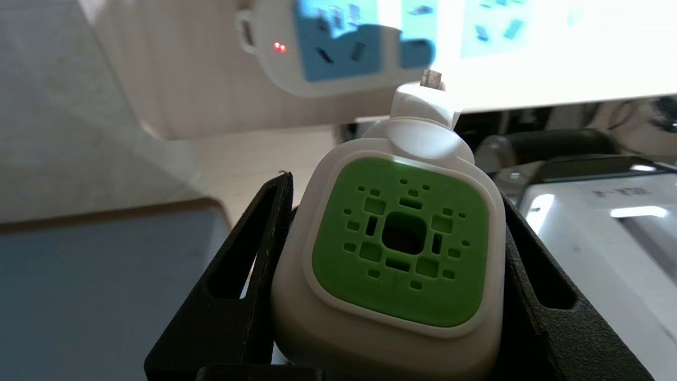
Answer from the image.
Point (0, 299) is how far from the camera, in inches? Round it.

Around 45 in.

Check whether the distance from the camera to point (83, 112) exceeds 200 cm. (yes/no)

No.

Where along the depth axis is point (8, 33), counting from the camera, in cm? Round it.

The camera is 91 cm from point (8, 33).

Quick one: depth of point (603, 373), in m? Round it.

0.06 m or so.

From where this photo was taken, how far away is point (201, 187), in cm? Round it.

It's roughly 129 cm from the lens.

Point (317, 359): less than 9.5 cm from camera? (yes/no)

Yes.

